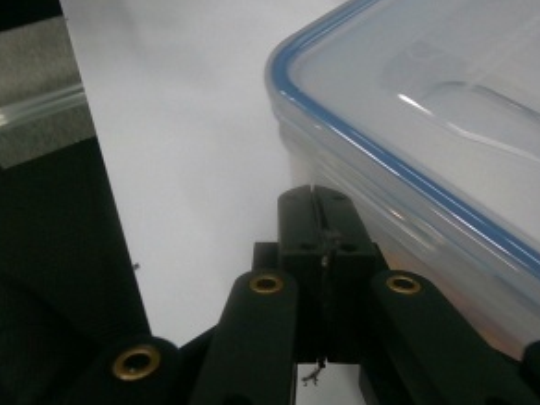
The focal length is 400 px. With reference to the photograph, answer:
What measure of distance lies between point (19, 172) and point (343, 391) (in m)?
0.27

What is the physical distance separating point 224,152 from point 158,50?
3.68 inches

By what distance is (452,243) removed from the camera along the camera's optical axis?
0.15 m

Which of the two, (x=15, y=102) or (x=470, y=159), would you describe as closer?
(x=470, y=159)

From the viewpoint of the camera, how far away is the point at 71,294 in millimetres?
232

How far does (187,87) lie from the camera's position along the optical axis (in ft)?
0.71

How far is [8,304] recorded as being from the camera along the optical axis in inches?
8.56

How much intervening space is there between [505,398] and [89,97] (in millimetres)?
229

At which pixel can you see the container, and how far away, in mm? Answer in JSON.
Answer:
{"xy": [507, 139], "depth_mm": 179}

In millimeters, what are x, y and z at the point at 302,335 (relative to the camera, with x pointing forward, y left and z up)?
(79, -6, -26)

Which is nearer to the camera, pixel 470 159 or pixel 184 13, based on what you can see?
pixel 470 159

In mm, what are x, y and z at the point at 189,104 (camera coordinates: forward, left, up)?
(209, 42, 51)

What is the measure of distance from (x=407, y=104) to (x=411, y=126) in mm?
15

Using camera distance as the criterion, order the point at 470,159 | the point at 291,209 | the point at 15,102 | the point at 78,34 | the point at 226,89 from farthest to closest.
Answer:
the point at 15,102, the point at 78,34, the point at 226,89, the point at 470,159, the point at 291,209

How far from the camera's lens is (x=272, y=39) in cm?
23.4

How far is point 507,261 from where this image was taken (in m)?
0.14

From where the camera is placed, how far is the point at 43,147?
1.15m

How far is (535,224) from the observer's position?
15.5 cm
